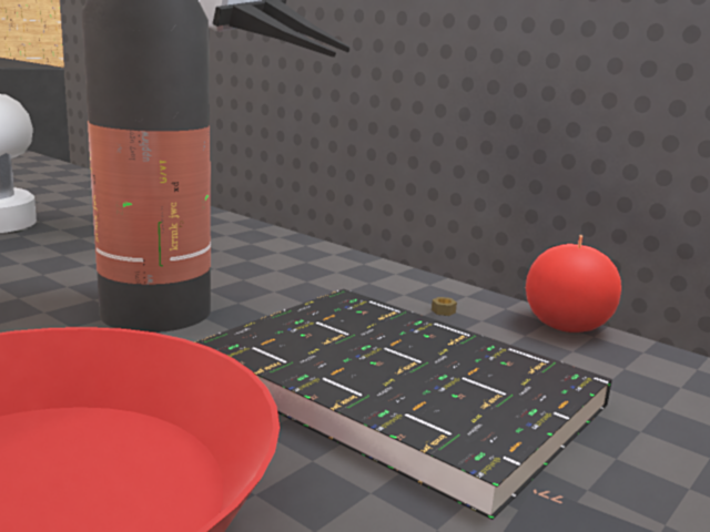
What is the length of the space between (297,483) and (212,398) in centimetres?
7.4

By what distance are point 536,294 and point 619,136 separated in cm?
34.7

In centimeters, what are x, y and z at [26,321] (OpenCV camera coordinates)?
(-25.5, 4.4, 56.4)

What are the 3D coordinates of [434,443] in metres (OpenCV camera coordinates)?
(0.044, 0.098, 0.387)

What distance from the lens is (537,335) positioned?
0.592 metres

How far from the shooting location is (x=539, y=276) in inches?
22.92

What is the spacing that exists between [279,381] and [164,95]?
8.61 inches

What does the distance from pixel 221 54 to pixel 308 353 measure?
0.911m

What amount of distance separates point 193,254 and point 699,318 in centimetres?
59.3

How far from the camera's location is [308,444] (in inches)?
16.44

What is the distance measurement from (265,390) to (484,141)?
2.153ft

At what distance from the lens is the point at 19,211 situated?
0.780 metres

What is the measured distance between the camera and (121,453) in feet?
1.292

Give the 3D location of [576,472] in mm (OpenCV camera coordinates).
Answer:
(127, 119, 402)

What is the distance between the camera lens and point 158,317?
0.554m

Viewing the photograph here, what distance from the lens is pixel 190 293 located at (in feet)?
1.848

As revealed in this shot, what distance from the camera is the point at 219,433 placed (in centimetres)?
40.0

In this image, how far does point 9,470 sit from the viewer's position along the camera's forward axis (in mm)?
375
